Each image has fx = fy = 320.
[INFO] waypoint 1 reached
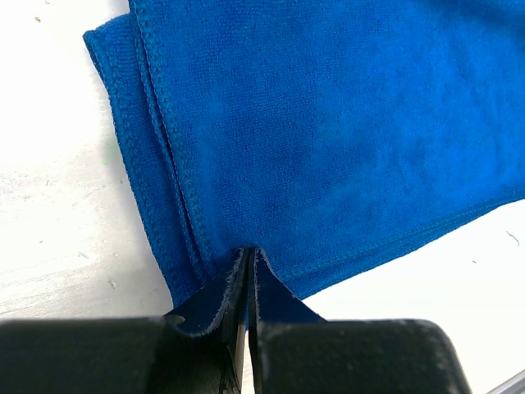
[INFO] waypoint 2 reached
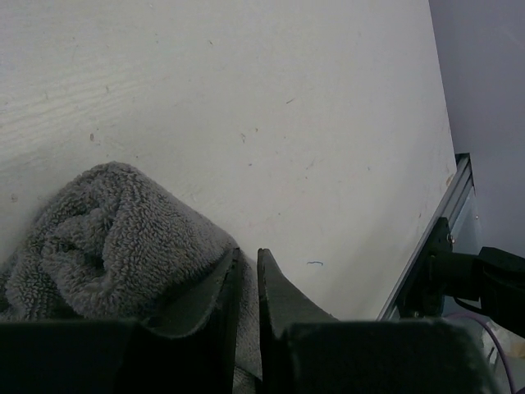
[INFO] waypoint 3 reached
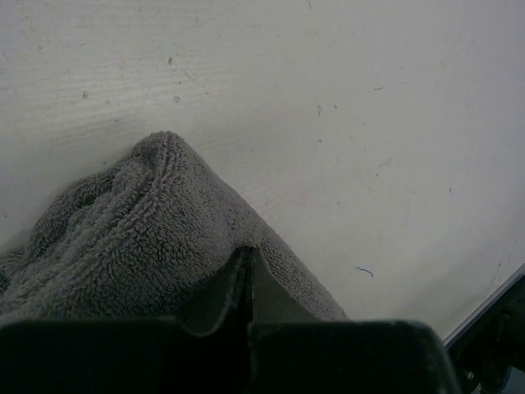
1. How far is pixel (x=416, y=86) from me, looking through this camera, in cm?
27.0 cm
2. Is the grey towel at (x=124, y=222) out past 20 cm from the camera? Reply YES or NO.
NO
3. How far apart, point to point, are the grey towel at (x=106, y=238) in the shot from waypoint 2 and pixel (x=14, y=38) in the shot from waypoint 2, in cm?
10.1 cm
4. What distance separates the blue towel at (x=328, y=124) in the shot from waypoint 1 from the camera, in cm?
15.2 cm
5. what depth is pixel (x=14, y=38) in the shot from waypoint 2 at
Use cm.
13.8 cm
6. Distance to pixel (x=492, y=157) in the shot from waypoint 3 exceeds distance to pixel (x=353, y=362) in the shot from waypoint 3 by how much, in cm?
32.7 cm
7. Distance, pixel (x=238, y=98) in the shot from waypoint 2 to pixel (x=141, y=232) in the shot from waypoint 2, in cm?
13.9 cm
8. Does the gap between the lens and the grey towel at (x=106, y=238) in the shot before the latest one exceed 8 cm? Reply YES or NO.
YES
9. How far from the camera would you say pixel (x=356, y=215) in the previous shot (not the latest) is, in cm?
34.2 cm
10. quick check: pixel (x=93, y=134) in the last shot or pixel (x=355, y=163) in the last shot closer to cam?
pixel (x=93, y=134) in the last shot
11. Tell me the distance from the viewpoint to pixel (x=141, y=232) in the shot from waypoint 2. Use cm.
11.9 cm
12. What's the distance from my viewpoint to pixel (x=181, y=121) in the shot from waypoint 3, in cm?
16.7 cm
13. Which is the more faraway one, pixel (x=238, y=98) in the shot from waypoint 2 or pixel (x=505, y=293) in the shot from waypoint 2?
pixel (x=505, y=293) in the shot from waypoint 2
